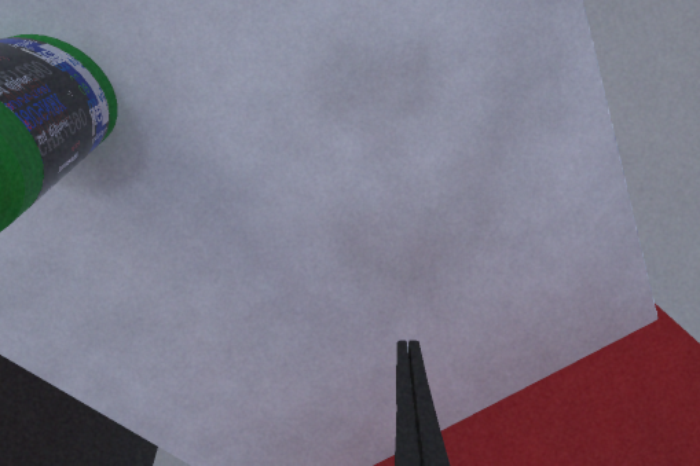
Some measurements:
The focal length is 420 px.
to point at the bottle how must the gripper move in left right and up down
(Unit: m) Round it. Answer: Left 0.15 m / up 0.05 m
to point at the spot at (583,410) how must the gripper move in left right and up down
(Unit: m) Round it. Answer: Right 0.21 m / down 0.28 m
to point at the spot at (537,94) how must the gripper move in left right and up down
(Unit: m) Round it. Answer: Right 0.11 m / up 0.04 m
